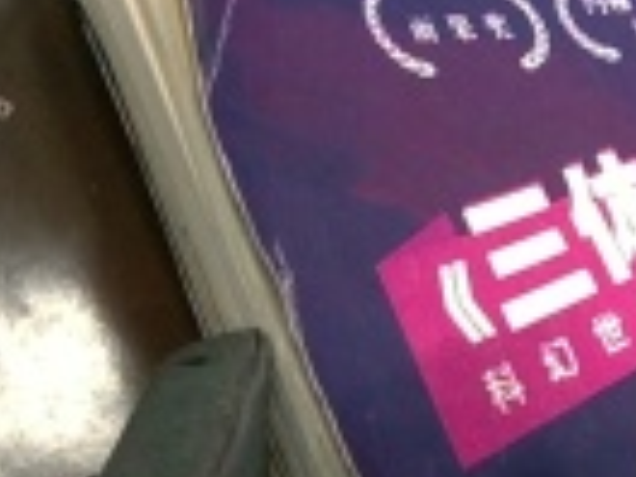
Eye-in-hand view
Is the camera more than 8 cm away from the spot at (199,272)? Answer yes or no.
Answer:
yes
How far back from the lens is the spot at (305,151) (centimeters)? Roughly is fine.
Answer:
Close to 11 cm.
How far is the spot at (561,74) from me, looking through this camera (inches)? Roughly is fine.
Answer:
Estimated at 5 in.
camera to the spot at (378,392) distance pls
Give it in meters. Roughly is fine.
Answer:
It's roughly 0.10 m from the lens.
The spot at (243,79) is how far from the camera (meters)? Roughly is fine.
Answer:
Roughly 0.12 m.
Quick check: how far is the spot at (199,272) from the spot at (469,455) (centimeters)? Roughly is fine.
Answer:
4 cm
